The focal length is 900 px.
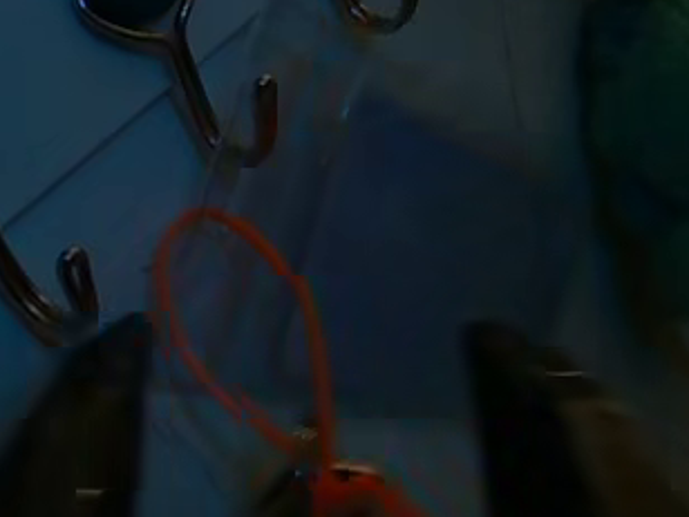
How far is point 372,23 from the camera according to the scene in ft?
0.523

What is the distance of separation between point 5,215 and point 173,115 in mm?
31

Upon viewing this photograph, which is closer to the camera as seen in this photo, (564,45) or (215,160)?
(215,160)

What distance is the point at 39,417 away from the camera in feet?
0.284

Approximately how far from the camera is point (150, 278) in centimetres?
12.5

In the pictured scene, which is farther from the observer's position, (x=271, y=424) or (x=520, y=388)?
(x=271, y=424)

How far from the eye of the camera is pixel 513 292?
192 mm

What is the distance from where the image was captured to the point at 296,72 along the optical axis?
0.478ft

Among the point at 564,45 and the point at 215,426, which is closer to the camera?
the point at 215,426

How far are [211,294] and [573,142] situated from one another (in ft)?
0.358

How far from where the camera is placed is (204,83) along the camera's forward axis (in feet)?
0.433

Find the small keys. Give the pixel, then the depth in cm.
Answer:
(345, 511), 14.0 cm

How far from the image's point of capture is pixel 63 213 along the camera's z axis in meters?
0.114

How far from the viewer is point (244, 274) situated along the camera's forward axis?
137mm

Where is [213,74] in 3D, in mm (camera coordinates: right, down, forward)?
(-20, -28, 133)

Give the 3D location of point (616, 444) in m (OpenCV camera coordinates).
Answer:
(0.025, 0.017, 0.086)

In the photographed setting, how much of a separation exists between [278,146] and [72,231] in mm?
40
